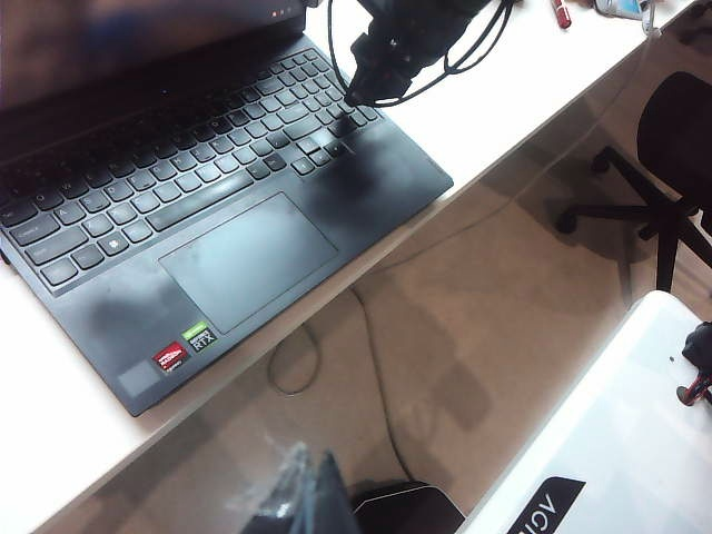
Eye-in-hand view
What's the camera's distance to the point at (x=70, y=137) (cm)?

39.8 cm

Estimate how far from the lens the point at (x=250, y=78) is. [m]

0.492 m

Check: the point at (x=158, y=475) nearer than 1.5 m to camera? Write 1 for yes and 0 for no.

1

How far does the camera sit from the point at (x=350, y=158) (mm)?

482 mm

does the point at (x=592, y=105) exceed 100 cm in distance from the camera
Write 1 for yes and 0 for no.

1

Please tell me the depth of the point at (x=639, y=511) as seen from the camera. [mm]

410 mm

